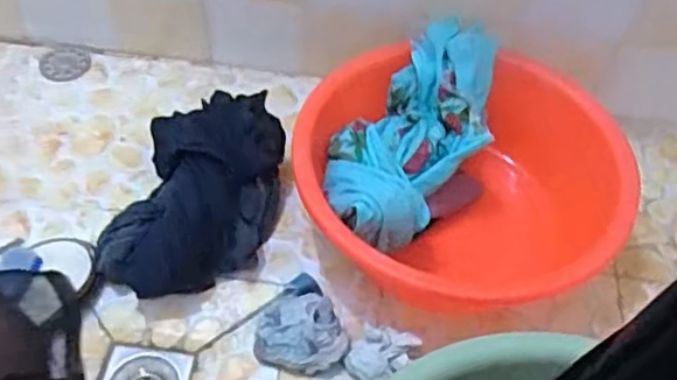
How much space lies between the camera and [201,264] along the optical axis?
0.779m

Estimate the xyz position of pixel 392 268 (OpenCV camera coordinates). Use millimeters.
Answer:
(57, 82, 726)

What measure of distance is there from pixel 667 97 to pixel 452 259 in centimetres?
40.4

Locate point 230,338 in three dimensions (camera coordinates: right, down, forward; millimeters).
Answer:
(-124, 171, 798)

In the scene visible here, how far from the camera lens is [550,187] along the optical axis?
89.0 centimetres

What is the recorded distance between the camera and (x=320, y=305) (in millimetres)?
777

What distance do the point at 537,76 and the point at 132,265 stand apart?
0.556 m

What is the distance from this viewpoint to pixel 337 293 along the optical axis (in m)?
0.834

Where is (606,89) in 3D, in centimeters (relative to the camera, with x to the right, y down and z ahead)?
(38.5, -14.5, 100.1)

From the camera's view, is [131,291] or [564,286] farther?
[131,291]

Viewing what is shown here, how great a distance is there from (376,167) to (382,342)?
19.7 cm

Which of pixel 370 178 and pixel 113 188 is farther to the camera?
pixel 113 188

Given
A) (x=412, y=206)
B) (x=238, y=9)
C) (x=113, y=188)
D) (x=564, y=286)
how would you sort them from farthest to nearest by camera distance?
(x=238, y=9) → (x=113, y=188) → (x=412, y=206) → (x=564, y=286)

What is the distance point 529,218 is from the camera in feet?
2.872

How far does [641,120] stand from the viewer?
1.009 metres

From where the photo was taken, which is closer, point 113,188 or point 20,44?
point 113,188

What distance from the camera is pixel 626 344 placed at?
37.3 cm

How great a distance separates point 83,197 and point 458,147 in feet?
1.559

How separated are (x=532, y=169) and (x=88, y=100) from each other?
0.618 meters

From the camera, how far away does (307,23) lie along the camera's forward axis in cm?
101.5

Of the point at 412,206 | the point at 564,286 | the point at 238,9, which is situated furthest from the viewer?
the point at 238,9

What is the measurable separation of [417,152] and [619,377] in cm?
49.7

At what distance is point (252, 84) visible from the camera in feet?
3.403
